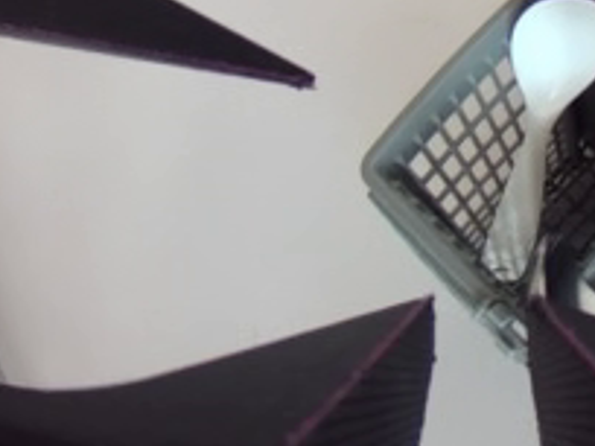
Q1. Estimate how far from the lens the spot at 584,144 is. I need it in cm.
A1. 23.0 cm.

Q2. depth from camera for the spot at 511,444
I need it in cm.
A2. 23.8 cm.

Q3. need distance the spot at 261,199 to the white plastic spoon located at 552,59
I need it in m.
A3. 0.184 m.

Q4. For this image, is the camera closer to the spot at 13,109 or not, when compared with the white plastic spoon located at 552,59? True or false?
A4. False.

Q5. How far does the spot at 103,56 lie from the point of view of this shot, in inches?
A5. 16.3 in.

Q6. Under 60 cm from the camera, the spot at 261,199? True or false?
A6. True.

